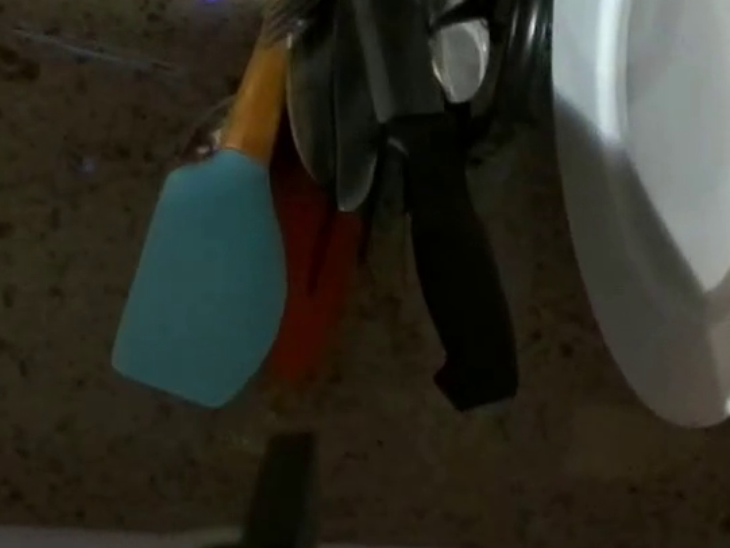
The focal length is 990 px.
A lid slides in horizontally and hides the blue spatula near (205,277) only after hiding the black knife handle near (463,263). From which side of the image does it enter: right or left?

right

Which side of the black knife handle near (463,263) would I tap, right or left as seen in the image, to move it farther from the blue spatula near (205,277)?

left

